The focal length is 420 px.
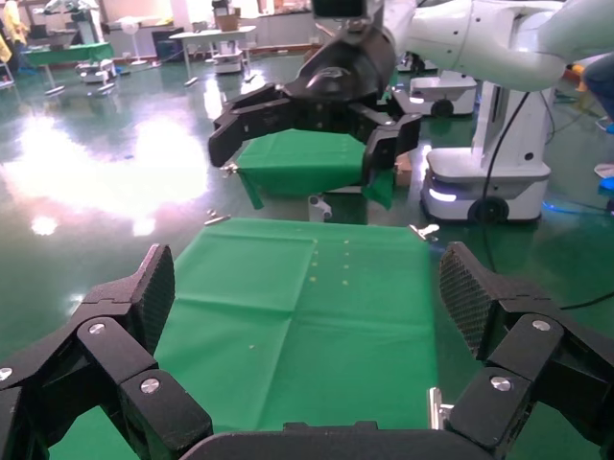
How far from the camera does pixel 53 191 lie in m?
2.673

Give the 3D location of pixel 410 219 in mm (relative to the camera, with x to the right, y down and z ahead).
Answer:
(525, -51, 2189)

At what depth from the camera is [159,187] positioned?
2.729 m

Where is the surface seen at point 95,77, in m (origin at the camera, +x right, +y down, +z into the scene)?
(-2.835, -2.051, 5.403)

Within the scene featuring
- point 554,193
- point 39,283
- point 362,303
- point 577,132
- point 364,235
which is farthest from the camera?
point 577,132

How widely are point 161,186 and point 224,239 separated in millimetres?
1920

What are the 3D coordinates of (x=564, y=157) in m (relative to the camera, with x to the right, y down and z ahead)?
(1.706, -0.481, 2.883)

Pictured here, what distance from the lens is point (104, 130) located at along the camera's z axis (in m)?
3.694

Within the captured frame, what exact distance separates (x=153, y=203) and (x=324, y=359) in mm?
2108

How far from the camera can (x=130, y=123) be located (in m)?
3.877

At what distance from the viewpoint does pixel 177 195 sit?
262.4 cm

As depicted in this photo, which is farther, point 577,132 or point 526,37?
point 577,132

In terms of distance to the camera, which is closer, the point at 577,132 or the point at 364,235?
the point at 364,235

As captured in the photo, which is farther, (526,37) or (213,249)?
(213,249)

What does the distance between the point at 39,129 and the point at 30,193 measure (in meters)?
1.440

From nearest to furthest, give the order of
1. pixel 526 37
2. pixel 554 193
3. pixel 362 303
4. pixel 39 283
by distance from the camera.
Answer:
pixel 526 37 < pixel 362 303 < pixel 39 283 < pixel 554 193

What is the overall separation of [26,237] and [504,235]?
2.486 m

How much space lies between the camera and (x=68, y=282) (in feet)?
6.141

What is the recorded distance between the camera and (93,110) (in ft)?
13.896

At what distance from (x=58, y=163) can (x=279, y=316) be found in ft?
9.856

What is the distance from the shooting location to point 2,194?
2632 millimetres

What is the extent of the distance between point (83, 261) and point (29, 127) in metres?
2.547

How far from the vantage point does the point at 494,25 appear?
490 mm
